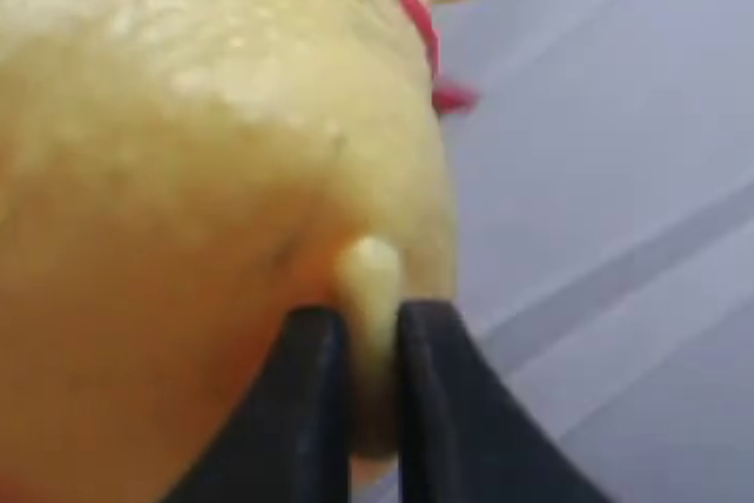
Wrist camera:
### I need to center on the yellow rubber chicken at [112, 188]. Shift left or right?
Should be left.

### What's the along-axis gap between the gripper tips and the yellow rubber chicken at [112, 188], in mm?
7 millimetres in the pointing direction.

